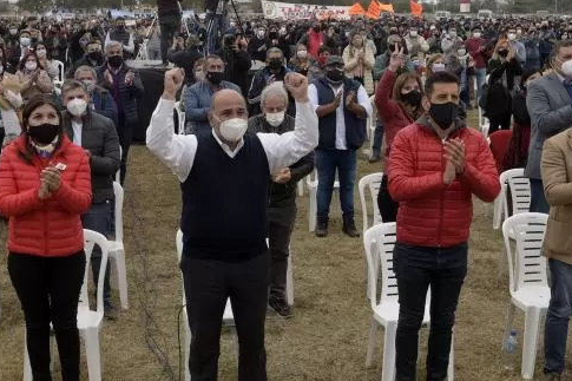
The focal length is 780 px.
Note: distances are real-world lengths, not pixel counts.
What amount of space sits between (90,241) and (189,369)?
1217 mm

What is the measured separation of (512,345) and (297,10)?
36974 millimetres

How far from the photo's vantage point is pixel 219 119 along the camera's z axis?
3.98 meters

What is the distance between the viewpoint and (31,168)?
420cm

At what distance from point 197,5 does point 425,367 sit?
68997mm

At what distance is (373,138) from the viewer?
11805mm

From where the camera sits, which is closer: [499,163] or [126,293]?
[126,293]

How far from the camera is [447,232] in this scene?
14.1 ft

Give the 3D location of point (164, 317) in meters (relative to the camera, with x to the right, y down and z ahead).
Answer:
(-0.94, 0.97, 6.03)

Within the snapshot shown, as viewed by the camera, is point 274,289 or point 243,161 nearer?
point 243,161

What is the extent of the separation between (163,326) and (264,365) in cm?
152

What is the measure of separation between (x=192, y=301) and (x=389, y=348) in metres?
1.32

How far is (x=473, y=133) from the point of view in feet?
14.4

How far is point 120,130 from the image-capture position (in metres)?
7.88

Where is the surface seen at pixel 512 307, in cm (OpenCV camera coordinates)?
(150, 77, 539)

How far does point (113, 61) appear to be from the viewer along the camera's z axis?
8297 mm

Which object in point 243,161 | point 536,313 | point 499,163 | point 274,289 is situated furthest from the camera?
point 499,163

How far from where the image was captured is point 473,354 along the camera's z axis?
5524 mm

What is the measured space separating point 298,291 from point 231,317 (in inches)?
65.6

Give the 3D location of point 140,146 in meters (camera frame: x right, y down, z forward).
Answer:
(-2.40, -0.72, 12.81)

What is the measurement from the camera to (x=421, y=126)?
4.35 metres

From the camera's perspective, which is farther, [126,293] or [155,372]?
[126,293]

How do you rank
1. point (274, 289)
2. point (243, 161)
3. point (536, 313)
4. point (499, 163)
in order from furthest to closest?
point (499, 163), point (274, 289), point (536, 313), point (243, 161)
